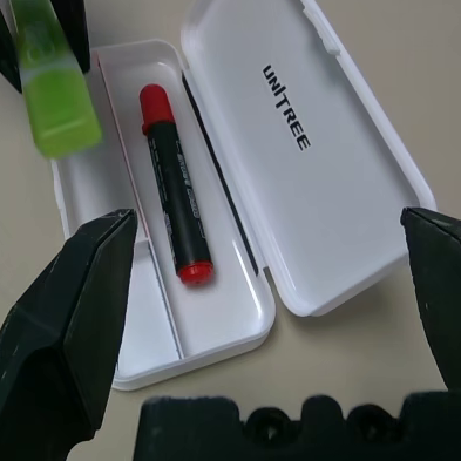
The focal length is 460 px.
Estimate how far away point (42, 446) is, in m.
0.076
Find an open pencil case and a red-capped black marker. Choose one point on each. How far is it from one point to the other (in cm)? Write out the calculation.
Open pencil case: at (158, 223), depth ≈ 23.2 cm
Red-capped black marker: at (173, 187), depth ≈ 23.4 cm
Offset across the image ≈ 2.0 cm
Depth offset = 23.4 − 23.2 = 0.2 cm
Distance = √(offset across the image² + depth offset²) = √(2.0² + 0.2²) = 2.0 cm
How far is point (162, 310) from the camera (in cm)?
21.0
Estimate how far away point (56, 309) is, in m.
0.081
